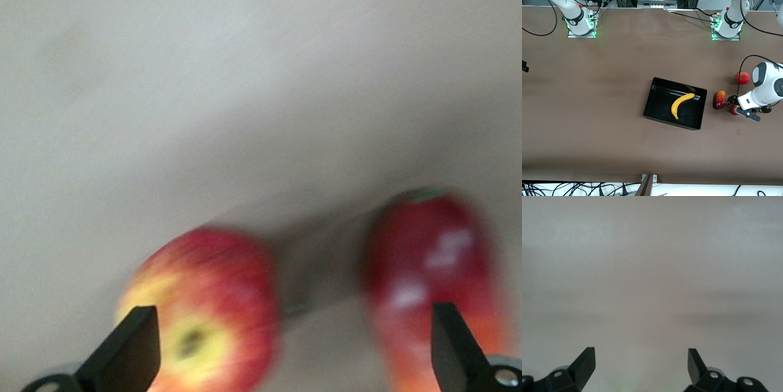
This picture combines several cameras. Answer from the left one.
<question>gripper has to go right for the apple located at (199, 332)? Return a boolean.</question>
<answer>false</answer>
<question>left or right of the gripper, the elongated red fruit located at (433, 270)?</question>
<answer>To line up with the elongated red fruit located at (433, 270), the gripper must shift right.</answer>
